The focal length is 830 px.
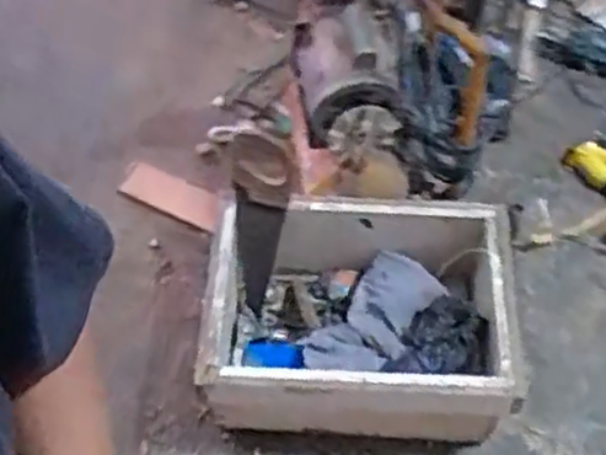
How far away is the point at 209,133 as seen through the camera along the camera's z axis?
190.7 cm

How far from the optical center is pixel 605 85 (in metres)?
2.058

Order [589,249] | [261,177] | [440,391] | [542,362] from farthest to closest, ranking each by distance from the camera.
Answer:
[589,249] → [542,362] → [261,177] → [440,391]

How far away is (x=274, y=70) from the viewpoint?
1975 millimetres

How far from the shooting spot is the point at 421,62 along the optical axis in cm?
169.8

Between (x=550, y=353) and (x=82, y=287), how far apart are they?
54.12 inches

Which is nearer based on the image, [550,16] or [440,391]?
[440,391]

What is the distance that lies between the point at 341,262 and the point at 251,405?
1.320 feet

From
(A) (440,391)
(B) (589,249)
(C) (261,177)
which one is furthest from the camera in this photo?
(B) (589,249)

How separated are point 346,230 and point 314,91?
10.71 inches

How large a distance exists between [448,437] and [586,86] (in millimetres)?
1044

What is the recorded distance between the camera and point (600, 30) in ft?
6.990

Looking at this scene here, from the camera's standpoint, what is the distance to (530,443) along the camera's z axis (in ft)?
5.026

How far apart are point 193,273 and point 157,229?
0.131 meters

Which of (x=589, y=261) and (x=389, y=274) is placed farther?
(x=589, y=261)

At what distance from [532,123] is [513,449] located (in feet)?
2.771

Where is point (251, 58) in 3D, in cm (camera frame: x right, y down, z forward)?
(-12.6, -41.2, 201.6)

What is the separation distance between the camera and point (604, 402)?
1601 mm

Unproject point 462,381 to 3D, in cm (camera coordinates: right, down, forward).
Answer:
(25.3, 24.5, 131.1)

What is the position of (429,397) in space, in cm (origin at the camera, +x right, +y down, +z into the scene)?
(20.2, 27.2, 131.9)

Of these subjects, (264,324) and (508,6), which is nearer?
(264,324)

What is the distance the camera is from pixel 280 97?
197.0 cm

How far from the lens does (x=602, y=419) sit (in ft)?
5.183
